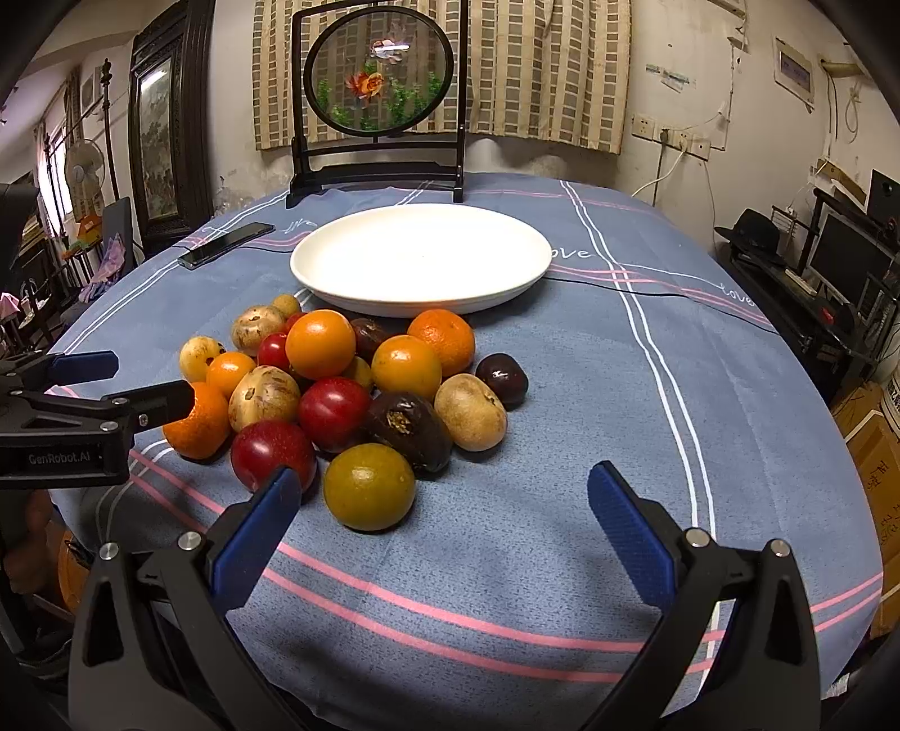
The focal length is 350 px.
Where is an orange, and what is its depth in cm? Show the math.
Pixel: (445, 331)
Edge pixels: (424, 312), (468, 366)
Size in pixels = √((468 − 424)² + (366 − 312)²) = 70 px
True size ≈ 4.3 cm
Depth = focal length × true size ÷ size in pixels = 350 × 4.3 ÷ 70 = 21.5 cm
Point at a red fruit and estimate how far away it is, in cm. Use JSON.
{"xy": [267, 445], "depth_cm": 13.4}
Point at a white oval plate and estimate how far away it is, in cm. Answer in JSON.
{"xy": [398, 260], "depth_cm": 34.7}
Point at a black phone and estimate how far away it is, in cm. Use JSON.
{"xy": [226, 242], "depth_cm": 42.2}
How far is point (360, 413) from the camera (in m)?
0.161
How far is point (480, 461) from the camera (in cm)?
17.3
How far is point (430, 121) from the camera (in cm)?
92.5
